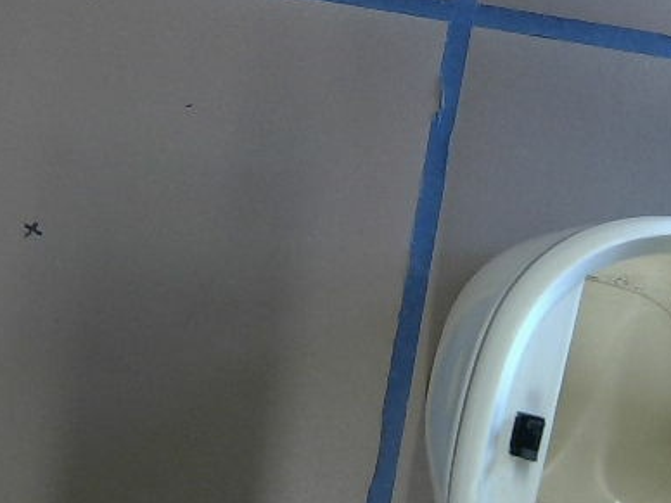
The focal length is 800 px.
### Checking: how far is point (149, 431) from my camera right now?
350 mm

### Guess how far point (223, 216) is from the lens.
348 mm

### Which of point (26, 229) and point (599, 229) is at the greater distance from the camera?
Point (26, 229)

